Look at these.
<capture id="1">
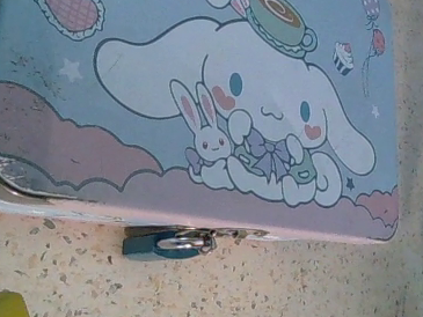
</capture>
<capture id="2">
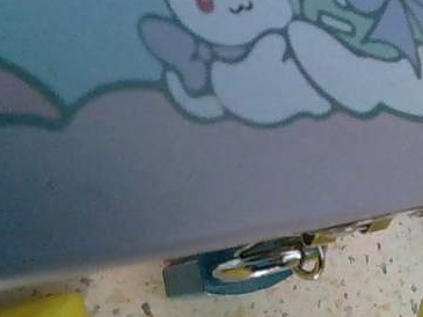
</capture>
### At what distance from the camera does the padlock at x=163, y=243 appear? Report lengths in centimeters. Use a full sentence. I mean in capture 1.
The padlock at x=163, y=243 appears at a camera distance of 17.5 centimeters.

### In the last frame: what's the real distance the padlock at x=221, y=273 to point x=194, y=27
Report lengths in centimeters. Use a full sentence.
The 3D distance between the padlock at x=221, y=273 and point x=194, y=27 comes to 5.5 centimeters.

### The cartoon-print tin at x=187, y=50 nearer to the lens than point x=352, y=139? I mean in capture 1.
Yes.

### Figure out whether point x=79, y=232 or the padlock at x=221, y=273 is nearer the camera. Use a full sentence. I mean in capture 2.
Of the padlock at x=221, y=273 and point x=79, y=232, nearest the camera position is point x=79, y=232.

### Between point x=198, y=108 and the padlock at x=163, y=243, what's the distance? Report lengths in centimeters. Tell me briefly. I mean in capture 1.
Straight-line distance, point x=198, y=108 to the padlock at x=163, y=243: 6.2 centimeters.

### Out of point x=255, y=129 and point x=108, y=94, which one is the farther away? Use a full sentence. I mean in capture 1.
Comparing point x=255, y=129 with point x=108, y=94, the object at greater depth is point x=255, y=129.

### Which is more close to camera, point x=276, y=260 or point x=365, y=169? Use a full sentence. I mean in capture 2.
Measured from the camera, the closer of point x=276, y=260 and point x=365, y=169 is point x=365, y=169.

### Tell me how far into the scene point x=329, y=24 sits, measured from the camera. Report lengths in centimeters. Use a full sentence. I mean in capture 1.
Seen from the camera, point x=329, y=24 lies at a depth of 18.8 centimeters.

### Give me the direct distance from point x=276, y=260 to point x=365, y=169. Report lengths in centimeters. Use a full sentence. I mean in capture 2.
The straight-line distance between point x=276, y=260 and point x=365, y=169 is 3.8 centimeters.

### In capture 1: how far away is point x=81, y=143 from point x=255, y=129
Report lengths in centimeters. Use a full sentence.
The segment joining point x=255, y=129 and point x=81, y=143 has a length of 6.1 centimeters.

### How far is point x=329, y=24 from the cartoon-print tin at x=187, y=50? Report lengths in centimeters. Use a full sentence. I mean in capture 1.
The Euclidean distance from point x=329, y=24 to the cartoon-print tin at x=187, y=50 measures 8.0 centimeters.

